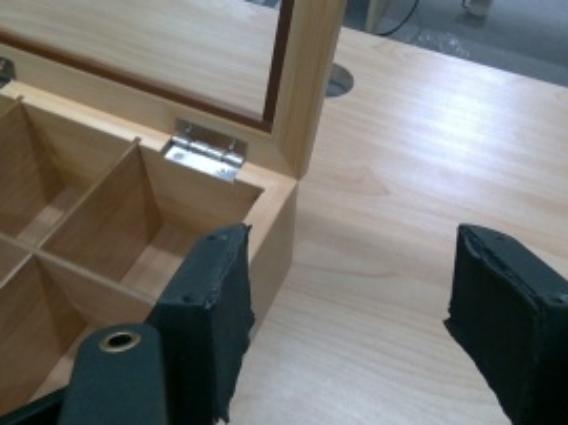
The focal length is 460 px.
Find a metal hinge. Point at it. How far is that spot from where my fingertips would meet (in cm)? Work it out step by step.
Where the fingertips would meet: at (350, 257), depth ≈ 11.2 cm
Metal hinge: at (198, 148), depth ≈ 21.8 cm
Forward = object depth − fingertip depth = 21.8 − 11.2 = 10.6 cm
Right of the fingertips ≈ -6.4 cm
Down from the fingertips ≈ -4.6 cm
Straight-line distance = √(forward² + right² + down²) = √(10.6² + (-6.4)² + (-4.6)²) = 13.2 cm
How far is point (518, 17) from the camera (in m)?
1.794
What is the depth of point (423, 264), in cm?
27.8
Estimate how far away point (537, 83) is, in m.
0.401
